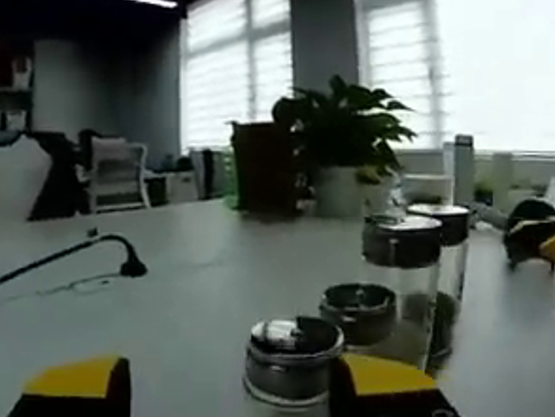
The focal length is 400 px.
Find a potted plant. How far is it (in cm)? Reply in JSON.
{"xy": [344, 127], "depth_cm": 99.7}
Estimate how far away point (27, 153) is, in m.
1.06
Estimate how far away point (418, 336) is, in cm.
23.1
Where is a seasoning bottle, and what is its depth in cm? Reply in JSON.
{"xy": [289, 353], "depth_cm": 15.4}
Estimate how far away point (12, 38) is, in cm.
434.8
